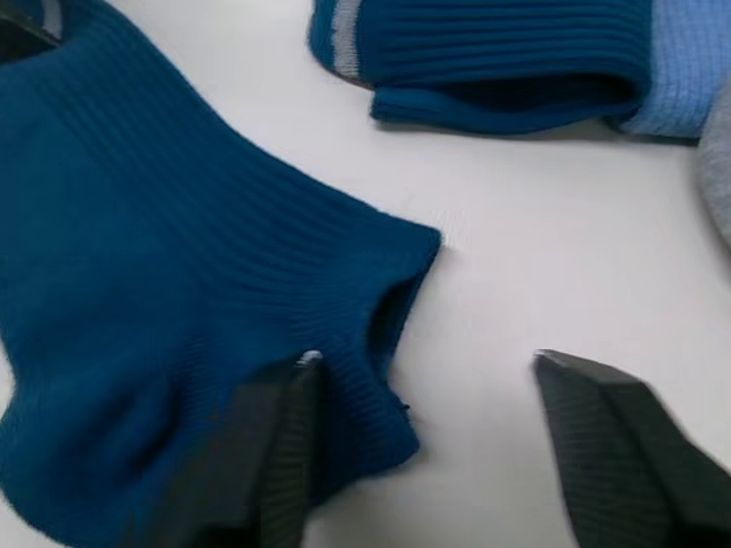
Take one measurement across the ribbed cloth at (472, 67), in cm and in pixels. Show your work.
Physical size ≈ 9.0 cm
Endpoints: (325, 67), (648, 67)
Size in pixels = 648 - 325 = 323 px
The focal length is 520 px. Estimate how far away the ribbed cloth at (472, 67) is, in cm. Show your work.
Depth = focal length * physical size / size in pixels = 520 * 9.0 / 323 = 14.5 cm
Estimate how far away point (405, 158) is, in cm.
13.7
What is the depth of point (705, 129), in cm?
13.4
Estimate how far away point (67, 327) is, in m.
0.11
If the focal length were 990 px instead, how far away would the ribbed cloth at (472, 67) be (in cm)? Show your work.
Depth = focal length * physical size / size in pixels = 990 * 9.0 / 323 = 27.6 cm
